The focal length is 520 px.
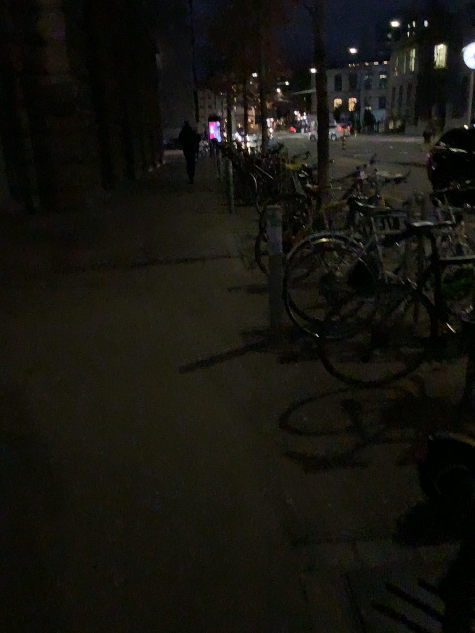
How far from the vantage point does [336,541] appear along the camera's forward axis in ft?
6.25

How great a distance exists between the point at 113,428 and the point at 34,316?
195 cm

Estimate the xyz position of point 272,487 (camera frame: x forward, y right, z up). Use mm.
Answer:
(2191, 149, -743)

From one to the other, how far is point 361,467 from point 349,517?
32 cm

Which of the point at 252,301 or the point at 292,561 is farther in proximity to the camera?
the point at 252,301

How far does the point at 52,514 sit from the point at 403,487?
4.65 feet

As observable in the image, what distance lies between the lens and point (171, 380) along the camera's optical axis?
3148 millimetres

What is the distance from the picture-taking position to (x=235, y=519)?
2016mm

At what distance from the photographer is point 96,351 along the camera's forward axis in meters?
3.57

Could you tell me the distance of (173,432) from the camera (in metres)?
2.60

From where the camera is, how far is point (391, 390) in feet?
9.75

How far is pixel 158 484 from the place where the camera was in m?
2.22

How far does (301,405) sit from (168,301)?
205 cm

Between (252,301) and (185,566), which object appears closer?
(185,566)

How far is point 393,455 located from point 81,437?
148 centimetres

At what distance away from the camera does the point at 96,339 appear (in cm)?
377

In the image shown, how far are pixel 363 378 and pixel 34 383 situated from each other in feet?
6.44

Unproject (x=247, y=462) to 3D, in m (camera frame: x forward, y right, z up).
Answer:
(2.36, 0.05, -0.69)

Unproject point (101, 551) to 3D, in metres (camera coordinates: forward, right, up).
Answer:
(1.87, -0.48, -0.86)

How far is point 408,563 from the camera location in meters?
1.80

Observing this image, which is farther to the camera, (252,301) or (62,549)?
(252,301)
